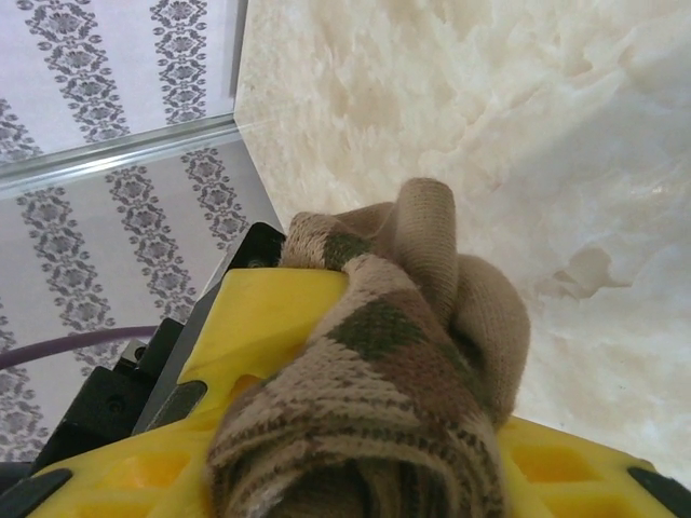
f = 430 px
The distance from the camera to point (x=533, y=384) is 31.2cm.
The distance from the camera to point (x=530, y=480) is 6.3cm.
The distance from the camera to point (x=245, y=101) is 66.1cm.
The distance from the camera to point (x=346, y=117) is 41.1cm.
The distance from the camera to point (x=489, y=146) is 26.8cm.
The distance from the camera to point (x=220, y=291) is 10.4cm.
